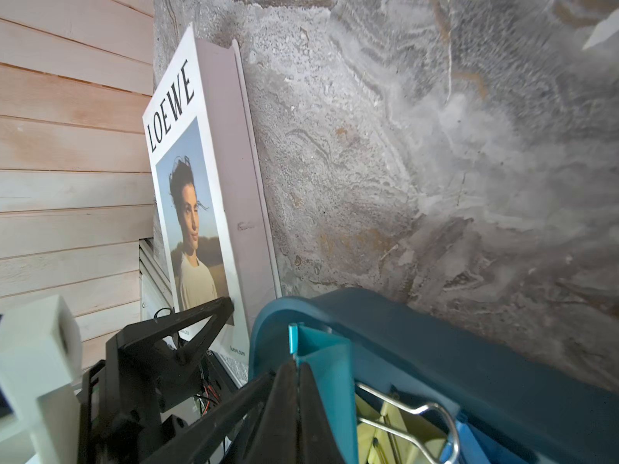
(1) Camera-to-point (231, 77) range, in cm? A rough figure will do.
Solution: About 22 centimetres
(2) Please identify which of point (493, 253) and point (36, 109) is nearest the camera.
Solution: Point (493, 253)
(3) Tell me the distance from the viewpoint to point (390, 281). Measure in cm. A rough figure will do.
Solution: About 16 centimetres
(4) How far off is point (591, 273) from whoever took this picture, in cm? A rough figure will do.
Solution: About 11 centimetres
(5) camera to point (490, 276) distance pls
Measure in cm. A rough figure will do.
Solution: About 13 centimetres
